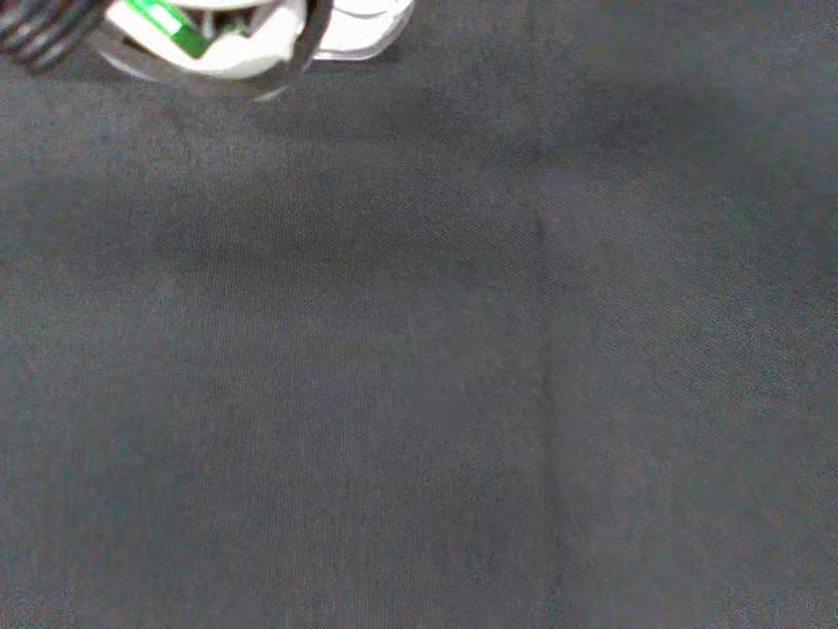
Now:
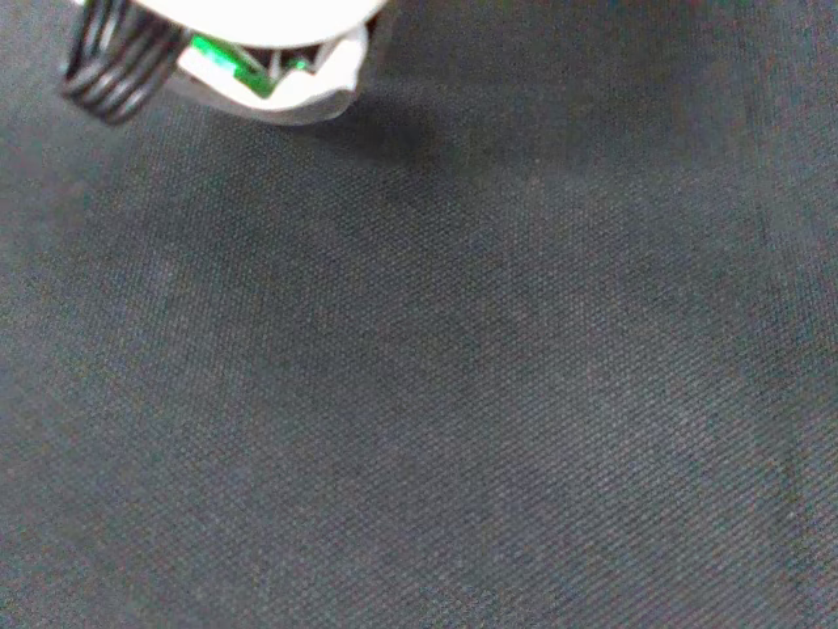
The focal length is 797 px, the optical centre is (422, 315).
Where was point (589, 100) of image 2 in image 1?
[437, 149]
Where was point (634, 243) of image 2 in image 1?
[463, 245]
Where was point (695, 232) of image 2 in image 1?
[501, 236]
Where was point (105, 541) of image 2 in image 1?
[148, 444]
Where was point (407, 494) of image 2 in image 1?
[324, 407]
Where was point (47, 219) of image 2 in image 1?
[88, 249]
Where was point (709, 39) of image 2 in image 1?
[517, 101]
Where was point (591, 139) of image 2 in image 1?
[437, 176]
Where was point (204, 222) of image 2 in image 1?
[189, 246]
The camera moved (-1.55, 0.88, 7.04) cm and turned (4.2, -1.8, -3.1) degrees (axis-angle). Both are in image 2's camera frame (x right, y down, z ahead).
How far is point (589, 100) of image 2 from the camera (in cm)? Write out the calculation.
Same point in image 1: (437, 149)
Lens distortion: small
Without the rotation = (437, 149) rotated by (-4.2, 1.8, 3.1) degrees = (469, 211)
Shift in x = 469 − 589 = -120 px
Pixels from centre = 469 − 422 = 47 px
Depth = (focal length × move right − pixels from centre × move ahead) ÷ shift = (797 × (-1.55) − 47 × 7.04) ÷ (-120) = (-1235.35 − 330.88) ÷ (-120) = -1566.23 ÷ (-120) = 13.1 cm
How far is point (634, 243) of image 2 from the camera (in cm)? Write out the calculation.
Same point in image 1: (463, 245)
Lens distortion: small
Without the rotation = (463, 245) rotated by (-4.2, 1.8, 3.1) degrees = (490, 306)
Shift in x = 490 − 634 = -144 px
Pixels from centre = 490 − 422 = 68 px
Depth = (focal length × move right − pixels from centre × move ahead) ÷ shift = (797 × (-1.55) − 68 × 7.04) ÷ (-144) = (-1235.35 − 478.72) ÷ (-144) = -1714.07 ÷ (-144) = 11.9 cm
